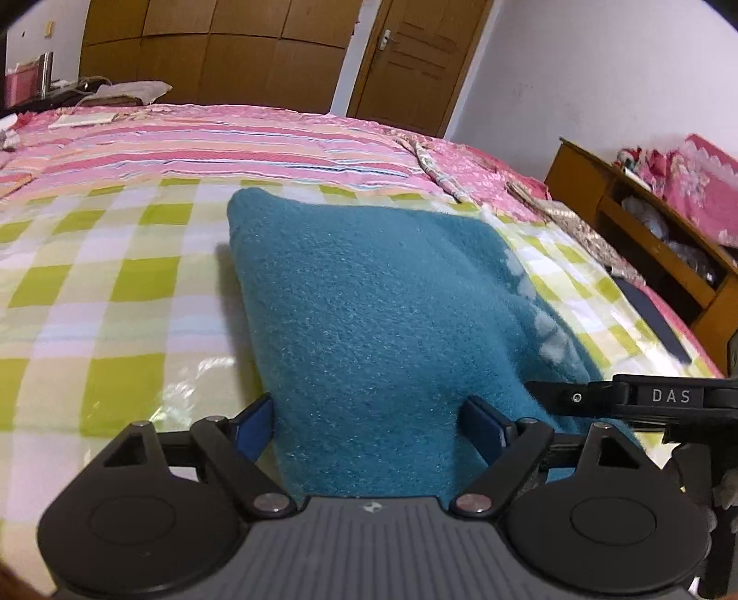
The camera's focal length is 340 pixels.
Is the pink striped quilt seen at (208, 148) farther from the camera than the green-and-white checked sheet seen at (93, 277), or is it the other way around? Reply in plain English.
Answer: The pink striped quilt is deeper.
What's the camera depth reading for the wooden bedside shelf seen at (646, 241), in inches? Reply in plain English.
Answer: It's roughly 36.8in from the lens.
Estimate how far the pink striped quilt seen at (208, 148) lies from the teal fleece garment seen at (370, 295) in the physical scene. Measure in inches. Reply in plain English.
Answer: Estimated: 21.1in.
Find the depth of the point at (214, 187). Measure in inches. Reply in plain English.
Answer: That's 15.1in.
